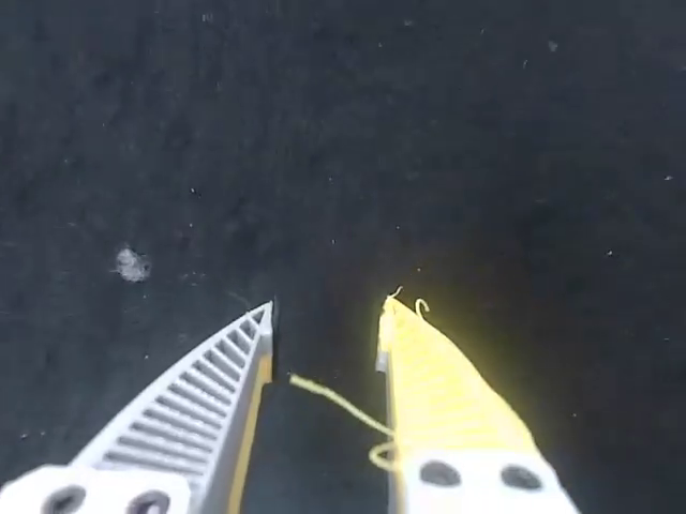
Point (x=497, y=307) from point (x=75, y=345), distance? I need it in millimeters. 151 millimeters
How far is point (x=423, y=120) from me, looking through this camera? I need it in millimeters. 200 millimeters
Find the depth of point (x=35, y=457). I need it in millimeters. 154 millimeters
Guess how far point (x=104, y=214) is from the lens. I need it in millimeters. 173 millimeters
